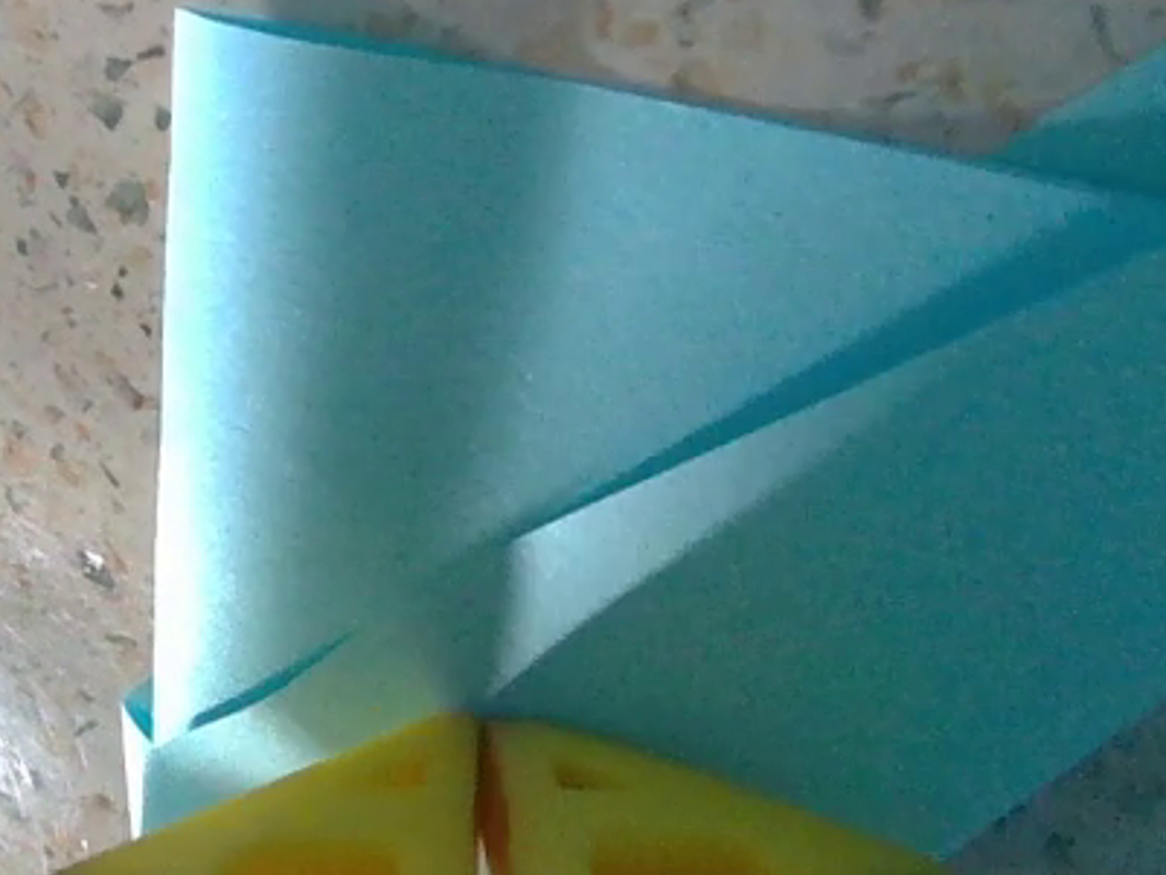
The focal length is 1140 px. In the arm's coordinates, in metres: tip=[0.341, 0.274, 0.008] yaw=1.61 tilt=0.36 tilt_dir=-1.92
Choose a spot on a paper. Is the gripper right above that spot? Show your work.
Paper: at (748, 361)
Where the gripper would land: (495, 774)
Error right in the picture ≈ 0.019 m
Error up in the picture ≈ 0.039 m
Picture right, in the arm's axes = (cos(yaw), sin(yaw)) = (cos(1.61), sin(1.61)) = (-0.039, 0.999)
Picture up, in the arm's axes = (-sin(yaw), cos(yaw)) = (-0.999, -0.039)
Move = error right × picture right + error up × picture up = 0.019 × (-0.039, 0.999) + 0.039 × (-0.999, -0.039) = (-0.040, 0.017) m
Target = tip + move = (0.341, 0.274) + (-0.040, 0.017) = (0.301, 0.291) m
Length of the move = √((-0.040)² + 0.017²) = 0.043 m
Lined up (within 0.02 m)? 0.043 ≥ 0.02, so no
